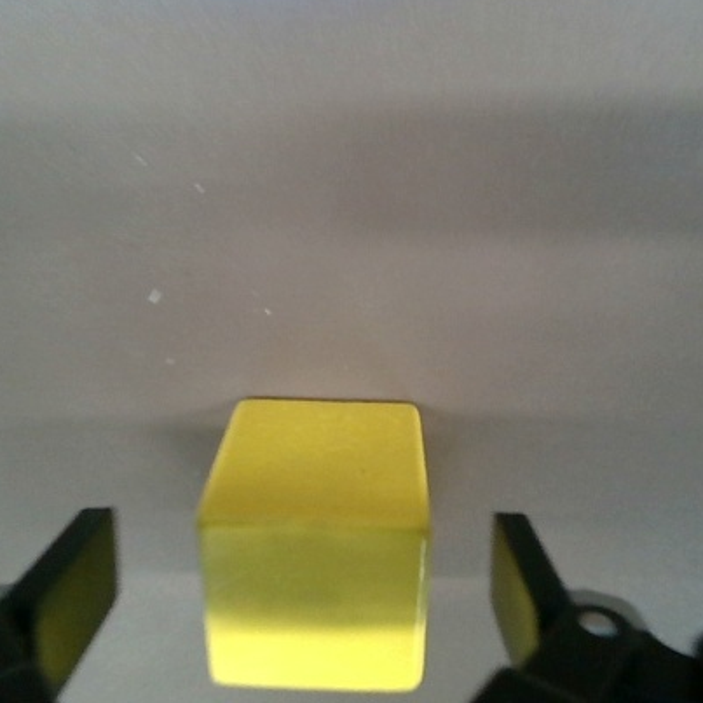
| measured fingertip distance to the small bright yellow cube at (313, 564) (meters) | 0.024 |
